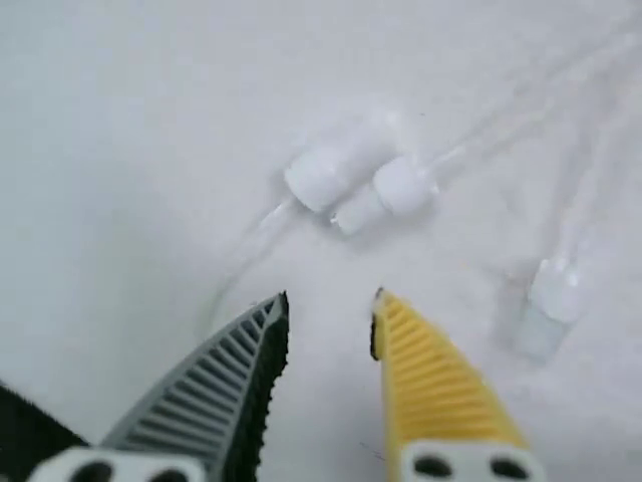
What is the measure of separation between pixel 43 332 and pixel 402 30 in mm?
254

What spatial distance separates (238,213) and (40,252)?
119mm

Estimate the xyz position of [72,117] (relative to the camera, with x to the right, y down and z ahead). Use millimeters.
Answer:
(-121, -60, 220)

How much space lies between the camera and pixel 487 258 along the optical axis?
0.660 feet

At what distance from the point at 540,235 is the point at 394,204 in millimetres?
62

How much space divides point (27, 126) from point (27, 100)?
1.2 cm

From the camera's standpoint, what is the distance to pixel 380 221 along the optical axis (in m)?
0.206

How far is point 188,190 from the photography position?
0.722 ft

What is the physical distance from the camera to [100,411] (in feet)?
0.914

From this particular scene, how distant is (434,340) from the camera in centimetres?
11.1

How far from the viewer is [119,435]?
8.2 centimetres

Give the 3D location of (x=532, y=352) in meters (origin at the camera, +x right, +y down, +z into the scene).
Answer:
(0.097, 0.051, 0.210)

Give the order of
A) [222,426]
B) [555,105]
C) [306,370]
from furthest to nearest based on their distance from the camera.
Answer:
[306,370] > [555,105] > [222,426]

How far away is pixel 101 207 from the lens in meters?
0.233

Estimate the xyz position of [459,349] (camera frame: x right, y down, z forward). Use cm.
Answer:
(6.6, 5.1, 21.8)

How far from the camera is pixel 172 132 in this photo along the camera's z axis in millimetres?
213

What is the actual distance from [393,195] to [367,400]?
11.0 cm

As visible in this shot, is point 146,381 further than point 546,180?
Yes

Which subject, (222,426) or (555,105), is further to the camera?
(555,105)

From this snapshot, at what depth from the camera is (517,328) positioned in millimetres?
208

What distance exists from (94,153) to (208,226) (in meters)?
0.066

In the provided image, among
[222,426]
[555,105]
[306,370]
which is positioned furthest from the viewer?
[306,370]

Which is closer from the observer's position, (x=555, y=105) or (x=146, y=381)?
(x=555, y=105)
